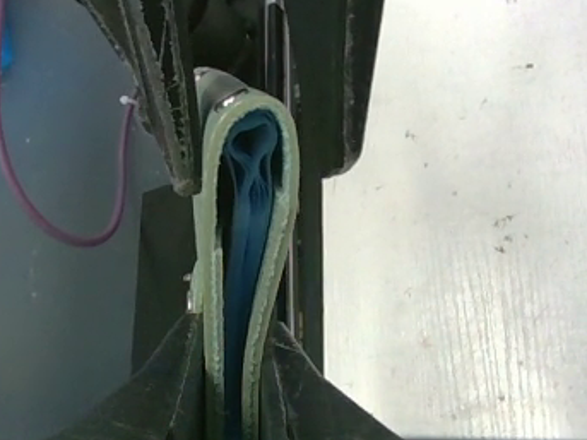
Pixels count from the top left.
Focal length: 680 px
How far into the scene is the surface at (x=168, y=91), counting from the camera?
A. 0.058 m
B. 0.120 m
B

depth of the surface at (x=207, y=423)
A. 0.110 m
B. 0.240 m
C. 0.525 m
A

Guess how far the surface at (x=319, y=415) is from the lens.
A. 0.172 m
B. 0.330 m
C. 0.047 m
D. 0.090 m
D

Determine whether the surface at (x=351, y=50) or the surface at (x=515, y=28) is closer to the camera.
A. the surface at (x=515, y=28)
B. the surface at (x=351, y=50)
B

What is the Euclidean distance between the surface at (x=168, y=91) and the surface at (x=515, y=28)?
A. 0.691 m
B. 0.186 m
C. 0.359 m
C

